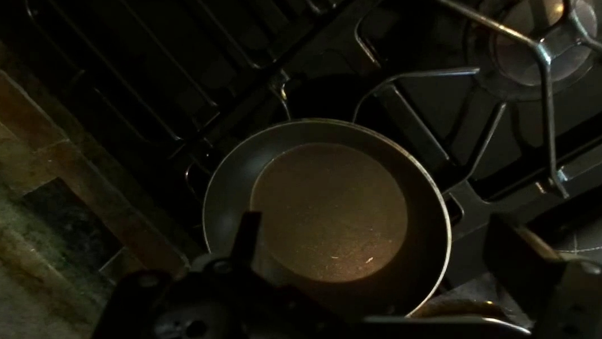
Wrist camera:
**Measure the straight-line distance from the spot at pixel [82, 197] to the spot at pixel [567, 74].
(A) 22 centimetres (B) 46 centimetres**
B

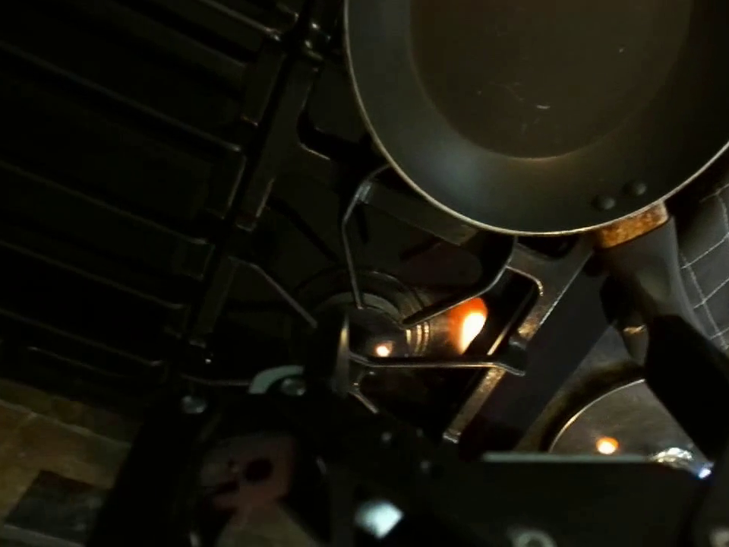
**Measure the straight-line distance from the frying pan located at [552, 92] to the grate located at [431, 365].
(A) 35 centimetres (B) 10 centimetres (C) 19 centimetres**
C

